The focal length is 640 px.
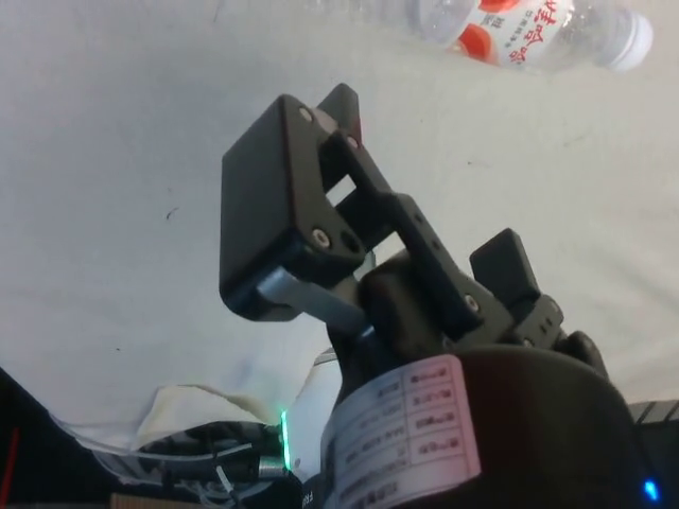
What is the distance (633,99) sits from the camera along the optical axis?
1.455 feet

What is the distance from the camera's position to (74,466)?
1018mm

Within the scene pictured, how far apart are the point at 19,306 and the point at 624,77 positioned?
1.680 feet

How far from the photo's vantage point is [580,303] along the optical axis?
652 millimetres

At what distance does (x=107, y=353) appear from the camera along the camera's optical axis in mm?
641

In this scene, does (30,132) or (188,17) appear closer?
(188,17)

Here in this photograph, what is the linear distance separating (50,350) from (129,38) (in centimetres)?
37.0

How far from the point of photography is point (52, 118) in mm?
410

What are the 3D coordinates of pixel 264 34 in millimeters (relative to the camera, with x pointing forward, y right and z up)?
(376, -44, 135)

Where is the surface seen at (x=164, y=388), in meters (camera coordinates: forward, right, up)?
(0.706, -0.192, -0.133)

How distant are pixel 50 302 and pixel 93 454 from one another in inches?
15.36

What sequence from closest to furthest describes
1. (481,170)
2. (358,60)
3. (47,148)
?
(358,60) < (47,148) < (481,170)

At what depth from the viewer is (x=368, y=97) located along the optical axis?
41.9 centimetres

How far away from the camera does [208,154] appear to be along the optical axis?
0.446 m

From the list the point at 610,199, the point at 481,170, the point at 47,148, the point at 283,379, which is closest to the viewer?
the point at 47,148

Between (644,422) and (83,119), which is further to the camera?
(644,422)

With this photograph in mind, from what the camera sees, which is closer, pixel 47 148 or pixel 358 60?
pixel 358 60

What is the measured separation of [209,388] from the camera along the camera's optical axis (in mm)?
712

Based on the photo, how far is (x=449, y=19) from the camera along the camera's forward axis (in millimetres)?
312

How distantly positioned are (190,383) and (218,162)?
0.330 meters

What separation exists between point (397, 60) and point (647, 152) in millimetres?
216

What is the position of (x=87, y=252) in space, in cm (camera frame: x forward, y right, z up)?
(51.7, -20.2, 1.1)

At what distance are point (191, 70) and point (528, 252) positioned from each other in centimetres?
33.3
